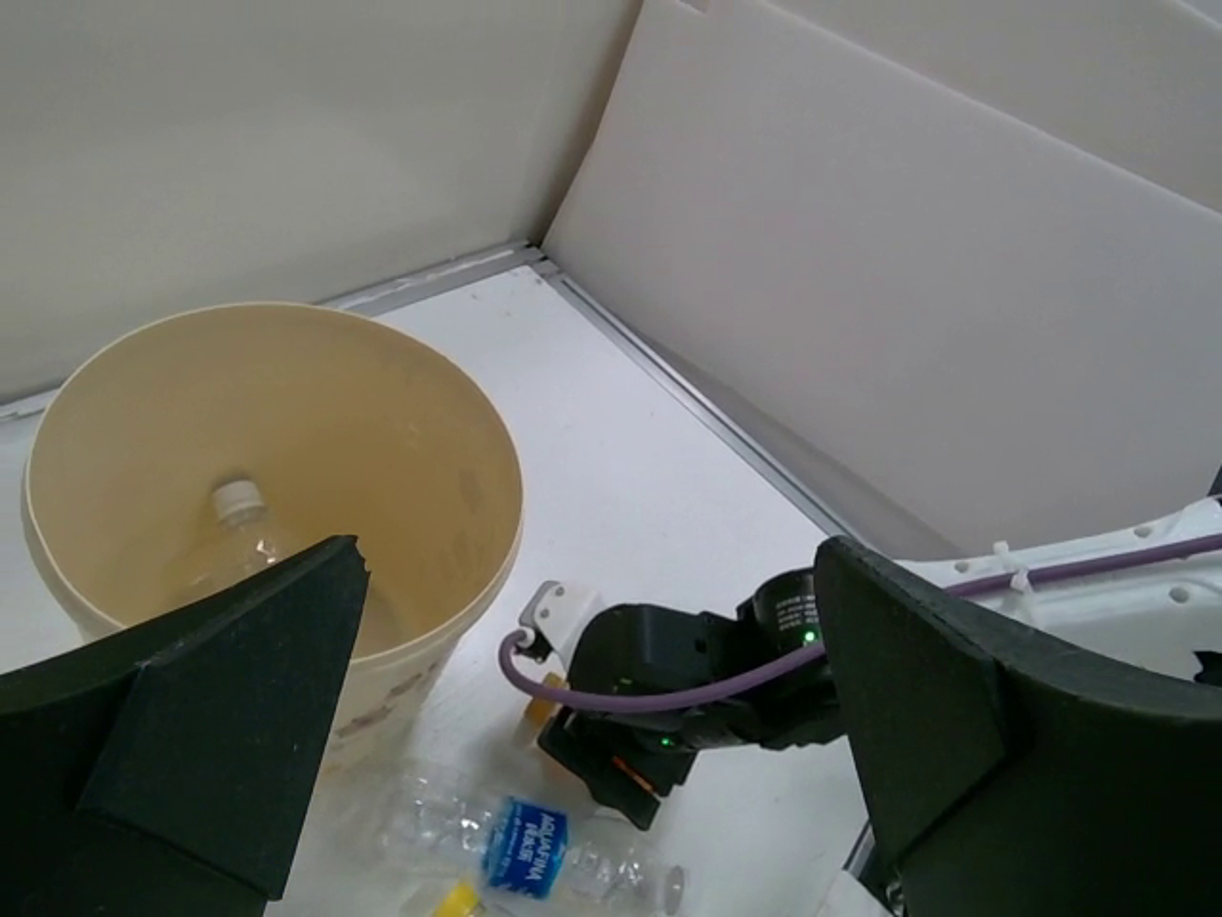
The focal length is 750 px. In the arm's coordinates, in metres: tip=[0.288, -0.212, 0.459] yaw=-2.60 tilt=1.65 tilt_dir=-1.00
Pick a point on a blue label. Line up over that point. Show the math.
Blue label: pixel (524, 858)
Going straight down, the gripper lands: below the image
Error right in the image ≈ 0.089 m
Error up in the image ≈ 0.057 m
Image right, in the arm's axes = (cos(yaw), sin(yaw)) = (cos(-2.60), sin(-2.60)) = (-0.857, -0.516)
Image up, in the arm's axes = (-sin(yaw), cos(yaw)) = (0.516, -0.857)
Move = error right · image right + error up · image up = 0.089 · (-0.857, -0.516) + 0.057 · (0.516, -0.857) = (-0.047, -0.095) m
New position = tip + move = (0.288, -0.212) + (-0.047, -0.095) = (0.241, -0.307) m
Distance to move = √((-0.047)² + (-0.095)²) = 0.106 m
Lined up to begin with (within 0.02 m)? 0.106 ≥ 0.02, so no
